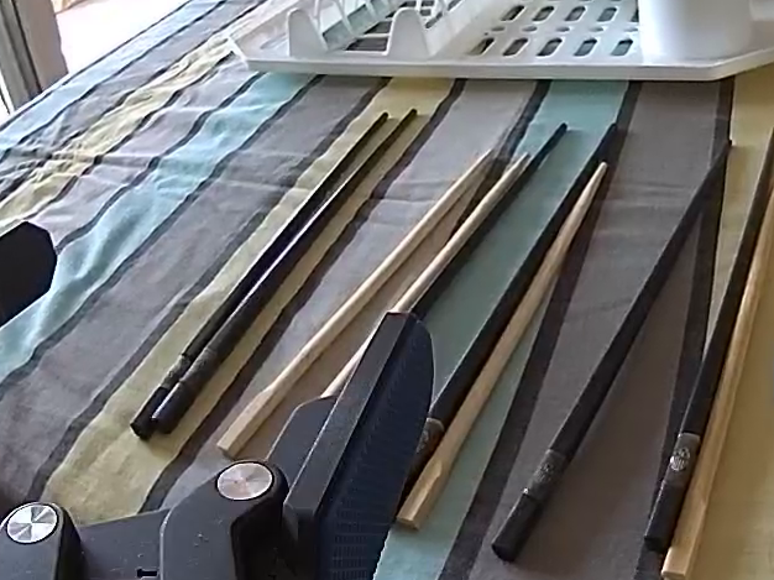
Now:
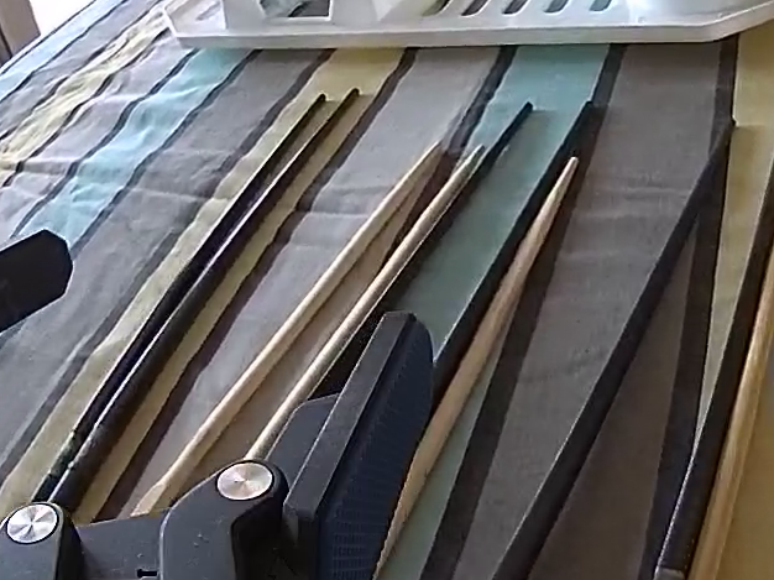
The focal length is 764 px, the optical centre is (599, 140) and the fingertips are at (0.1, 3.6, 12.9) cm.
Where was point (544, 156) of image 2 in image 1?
[578, 162]
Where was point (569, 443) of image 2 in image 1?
[604, 358]
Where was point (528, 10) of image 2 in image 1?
[559, 53]
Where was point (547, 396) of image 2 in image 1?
[588, 326]
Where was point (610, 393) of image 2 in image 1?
[634, 330]
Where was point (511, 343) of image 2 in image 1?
[560, 288]
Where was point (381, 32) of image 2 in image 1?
[435, 65]
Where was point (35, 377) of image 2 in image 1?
[134, 321]
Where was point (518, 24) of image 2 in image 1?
[551, 62]
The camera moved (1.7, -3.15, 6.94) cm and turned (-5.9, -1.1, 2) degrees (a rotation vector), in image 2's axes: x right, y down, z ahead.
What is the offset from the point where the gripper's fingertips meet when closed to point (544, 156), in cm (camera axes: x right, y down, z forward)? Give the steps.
In image 1: (578, 162)
Lens distortion: small
With the camera's turn undone = (578, 162) rotated by (5.9, 1.1, -2) degrees = (592, 84)
Shift in y = 84 - 156 = -72 px
Pixels from centre = 84 - 140 = -56 px
Depth = (focal length * move down - pixels from centre * move ahead) / shift = (764 * (-3.15) - (-56) * 6.94) / (-72) = (-2406.6 - (-388.64)) / (-72) = -2017.96 / (-72) = 28.0 cm
Right of the camera = (x - centre x) * depth / focal length = (544 - 599) * 28.0 / 764 = -2.0 cm
Down from the camera = (y - centre y) * depth / focal length = (156 - 140) * 28.0 / 764 = 0.6 cm
From the fingertips = (right, down, depth) - fingertips = (-2.0, 0.6, 28.0) - (0.1, 3.6, 12.9) = (-2.1, -3.0, 15.1) cm
Would closing now pinch that exact spot? no
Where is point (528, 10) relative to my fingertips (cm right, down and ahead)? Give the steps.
In image 1: (559, 53)
Lens distortion: small
With the camera's turn undone = (559, 53) rotated by (5.9, 1.1, -2) degrees = (569, -27)
Shift in x = 569 - 528 = 41 px
Pixels from centre = 569 - 599 = -30 px
Depth = (focal length * move right - pixels from centre * move ahead) / shift = (764 * 1.7 - (-30) * 6.94) / 41 = (1298.8 - (-208.2)) / 41 = 1507 / 41 = 36.8 cm
Right of the camera = (x - centre x) * depth / focal length = (528 - 599) * 36.8 / 764 = -3.4 cm
Down from the camera = (y - centre y) * depth / focal length = (10 - 140) * 36.8 / 764 = -6.3 cm
From the fingertips = (right, down, depth) - fingertips = (-3.4, -6.3, 36.8) - (0.1, 3.6, 12.9) = (-3.5, -9.9, 23.9) cm
Would closing now pinch that exact spot? no
